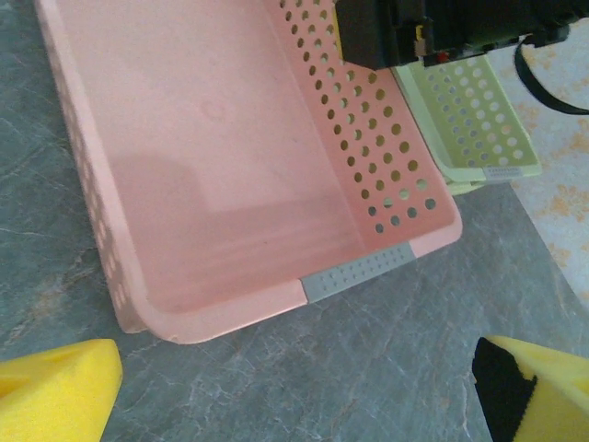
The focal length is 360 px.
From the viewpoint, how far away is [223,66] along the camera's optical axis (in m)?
0.28

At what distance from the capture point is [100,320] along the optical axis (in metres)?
0.18

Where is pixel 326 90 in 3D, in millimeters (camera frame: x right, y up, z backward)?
(30, 109, -302)

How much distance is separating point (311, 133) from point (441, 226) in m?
0.14

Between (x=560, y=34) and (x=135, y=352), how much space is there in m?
0.27

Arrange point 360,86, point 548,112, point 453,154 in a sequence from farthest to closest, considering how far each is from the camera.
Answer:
point 548,112 → point 453,154 → point 360,86

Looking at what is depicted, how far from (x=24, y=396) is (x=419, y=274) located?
0.31 metres

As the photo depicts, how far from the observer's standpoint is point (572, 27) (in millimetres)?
470

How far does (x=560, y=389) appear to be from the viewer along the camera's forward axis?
64 millimetres

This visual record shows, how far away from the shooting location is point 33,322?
0.537 feet

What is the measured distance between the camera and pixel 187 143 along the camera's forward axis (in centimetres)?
24.0

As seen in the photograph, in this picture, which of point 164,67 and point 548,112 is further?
point 548,112

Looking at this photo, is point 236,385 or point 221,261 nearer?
point 236,385

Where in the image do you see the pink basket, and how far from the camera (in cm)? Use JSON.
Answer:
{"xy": [213, 166], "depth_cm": 24.5}

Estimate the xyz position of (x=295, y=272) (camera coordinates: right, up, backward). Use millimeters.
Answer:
(4, -35, -253)

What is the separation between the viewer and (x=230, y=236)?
0.766 ft

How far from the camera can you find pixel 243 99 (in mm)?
283

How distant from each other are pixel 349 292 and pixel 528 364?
0.667 feet
